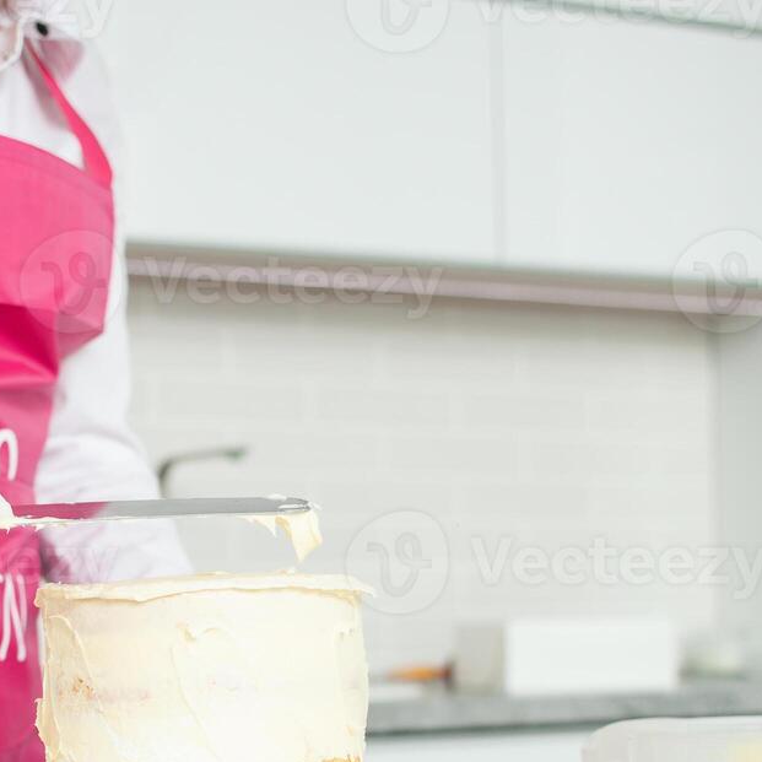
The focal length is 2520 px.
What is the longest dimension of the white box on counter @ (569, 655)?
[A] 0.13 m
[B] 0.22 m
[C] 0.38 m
[B]
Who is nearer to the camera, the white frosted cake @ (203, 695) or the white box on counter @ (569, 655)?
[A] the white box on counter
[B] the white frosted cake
[B]
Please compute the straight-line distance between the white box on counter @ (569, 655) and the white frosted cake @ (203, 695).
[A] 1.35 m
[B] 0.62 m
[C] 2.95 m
[A]
